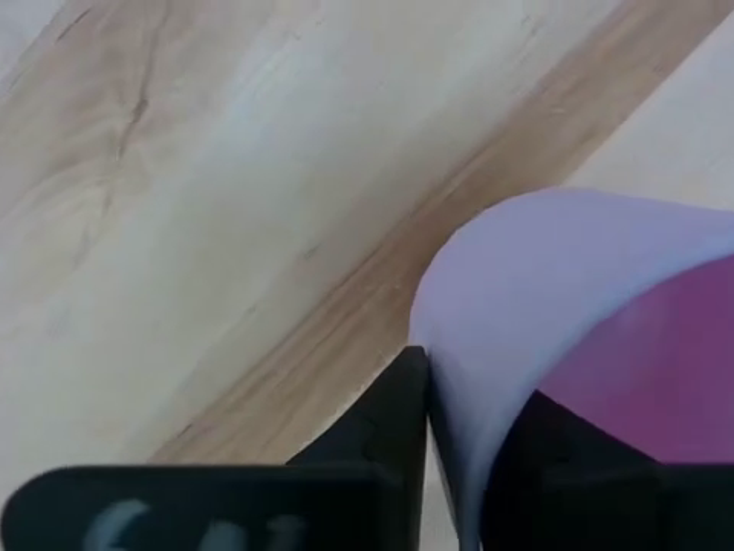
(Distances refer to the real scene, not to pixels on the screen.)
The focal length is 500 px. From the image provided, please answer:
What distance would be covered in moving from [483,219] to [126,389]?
0.392ft

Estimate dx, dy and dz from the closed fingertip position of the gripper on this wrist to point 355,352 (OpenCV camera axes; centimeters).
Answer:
(-1.9, 0.4, 4.9)

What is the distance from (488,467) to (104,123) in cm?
13.3

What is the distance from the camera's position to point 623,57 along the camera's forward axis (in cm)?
14.5

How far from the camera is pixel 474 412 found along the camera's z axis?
74 mm

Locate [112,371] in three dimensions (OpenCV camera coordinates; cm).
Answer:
(-7.7, 2.9, 15.4)

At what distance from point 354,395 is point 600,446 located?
0.352ft

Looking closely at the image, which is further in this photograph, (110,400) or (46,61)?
(110,400)

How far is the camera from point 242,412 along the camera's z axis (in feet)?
0.523

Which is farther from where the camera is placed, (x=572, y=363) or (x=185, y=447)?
(x=185, y=447)

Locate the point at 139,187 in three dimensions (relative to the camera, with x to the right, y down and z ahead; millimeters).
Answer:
(-64, -25, 143)

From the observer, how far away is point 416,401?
0.076 m

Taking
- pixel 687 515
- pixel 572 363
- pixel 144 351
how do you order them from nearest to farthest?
pixel 687 515 < pixel 572 363 < pixel 144 351

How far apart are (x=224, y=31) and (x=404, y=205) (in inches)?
2.71

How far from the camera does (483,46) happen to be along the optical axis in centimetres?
14.2

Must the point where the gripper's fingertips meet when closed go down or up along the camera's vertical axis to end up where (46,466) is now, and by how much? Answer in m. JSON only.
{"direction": "down", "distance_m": 0.040}

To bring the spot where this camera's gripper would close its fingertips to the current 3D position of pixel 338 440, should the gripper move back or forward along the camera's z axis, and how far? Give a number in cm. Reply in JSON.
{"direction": "back", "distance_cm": 4.4}

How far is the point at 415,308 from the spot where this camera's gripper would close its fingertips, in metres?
0.041

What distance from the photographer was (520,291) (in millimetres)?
81

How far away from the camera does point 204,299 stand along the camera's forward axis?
0.496ft

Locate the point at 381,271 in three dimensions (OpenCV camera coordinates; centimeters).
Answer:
(0.5, -0.1, 15.3)

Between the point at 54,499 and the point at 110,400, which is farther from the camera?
the point at 110,400

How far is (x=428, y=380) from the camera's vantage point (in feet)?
0.316

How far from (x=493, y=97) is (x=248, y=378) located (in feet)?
0.373

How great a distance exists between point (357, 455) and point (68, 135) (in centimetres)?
12.8

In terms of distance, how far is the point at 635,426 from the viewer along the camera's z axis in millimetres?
127

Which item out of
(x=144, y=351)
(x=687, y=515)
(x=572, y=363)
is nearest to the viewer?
(x=687, y=515)
